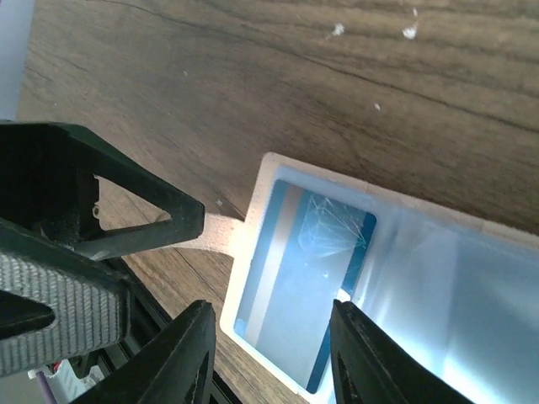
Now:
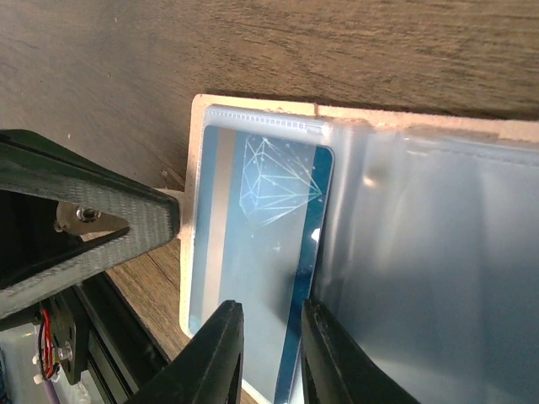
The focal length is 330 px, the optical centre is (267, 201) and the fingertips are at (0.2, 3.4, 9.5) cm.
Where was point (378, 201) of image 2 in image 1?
[401, 255]
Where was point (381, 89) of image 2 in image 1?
[408, 179]
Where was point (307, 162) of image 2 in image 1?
[358, 220]
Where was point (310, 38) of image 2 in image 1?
[361, 135]
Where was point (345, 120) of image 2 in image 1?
[387, 198]
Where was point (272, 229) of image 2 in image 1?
[323, 261]
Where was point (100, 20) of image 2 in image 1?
[167, 68]
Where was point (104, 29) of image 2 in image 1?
[170, 77]
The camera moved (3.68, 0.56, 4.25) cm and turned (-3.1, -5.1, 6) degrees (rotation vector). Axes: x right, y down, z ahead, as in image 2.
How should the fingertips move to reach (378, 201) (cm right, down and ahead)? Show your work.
Same point in image 1: (401, 255)
Lens distortion: small
Without the rotation = (401, 255) rotated by (3.1, 5.1, -6) degrees = (440, 222)
Shift in x = 440 - 378 = 62 px
Pixels from centre = 440 - 267 = 173 px
Depth = (focal length × move right - pixels from centre × move ahead) / shift = (330 × 3.68 - 173 × 4.25) / 62 = (1214.4 - 735.25) / 62 = 479.15 / 62 = 7.7 cm
Right of the camera = (x - centre x) × depth / focal length = (378 - 267) × 7.7 / 330 = 2.6 cm
Down from the camera = (y - centre y) × depth / focal length = (201 - 201) × 7.7 / 330 = 0.0 cm
From the fingertips = (right, down, depth) - fingertips = (2.6, 0.0, 7.7) - (0.2, 3.4, 9.5) = (2.4, -3.4, -1.8) cm
Would closing now pinch that exact spot? no
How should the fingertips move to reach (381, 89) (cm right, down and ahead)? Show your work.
Same point in image 1: (408, 179)
Lens distortion: small
Without the rotation = (408, 179) rotated by (3.1, 5.1, -6) degrees = (441, 143)
Shift in x = 441 - 381 = 60 px
Pixels from centre = 441 - 267 = 174 px
Depth = (focal length × move right - pixels from centre × move ahead) / shift = (330 × 3.68 - 174 × 4.25) / 60 = (1214.4 - 739.5) / 60 = 474.9 / 60 = 7.9 cm
Right of the camera = (x - centre x) × depth / focal length = (381 - 267) × 7.9 / 330 = 2.7 cm
Down from the camera = (y - centre y) × depth / focal length = (89 - 201) × 7.9 / 330 = -2.7 cm
From the fingertips = (right, down, depth) - fingertips = (2.7, -2.7, 7.9) - (0.2, 3.4, 9.5) = (2.5, -6.1, -1.6) cm
Would closing now pinch that exact spot? no
